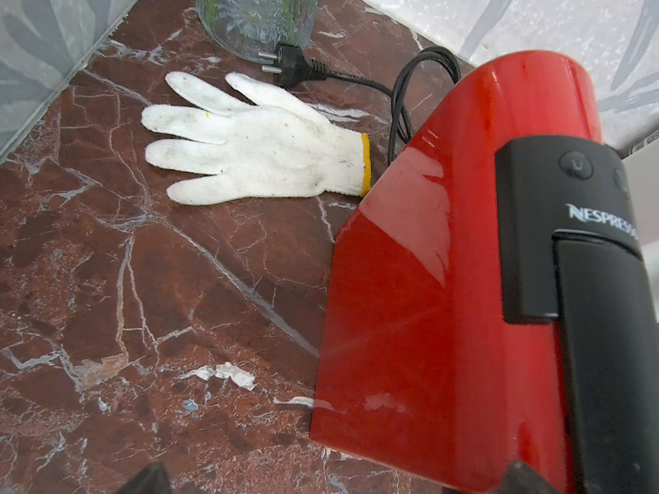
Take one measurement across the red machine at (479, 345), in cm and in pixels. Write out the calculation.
Physical size ≈ 20.2 cm
Opposite edges: (318, 379), (651, 310)
Size in pixels = √((651 − 318)² + (379 − 310)²) = 340 px
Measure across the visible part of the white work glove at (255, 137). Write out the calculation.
Physical size ≈ 11.8 cm
Opposite edges: (252, 79), (259, 196)
Size in pixels = √((259 − 252)² + (196 − 79)²) = 117 px
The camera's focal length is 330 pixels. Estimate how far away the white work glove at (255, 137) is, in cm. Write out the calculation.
Depth = focal length × physical size / size in pixels = 330 × 11.8 / 117 = 33.3 cm
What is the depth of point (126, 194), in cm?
27.3
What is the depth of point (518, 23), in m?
0.440
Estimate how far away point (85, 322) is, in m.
0.239
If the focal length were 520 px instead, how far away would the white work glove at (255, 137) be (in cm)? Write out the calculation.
Depth = focal length × physical size / size in pixels = 520 × 11.8 / 117 = 52.4 cm
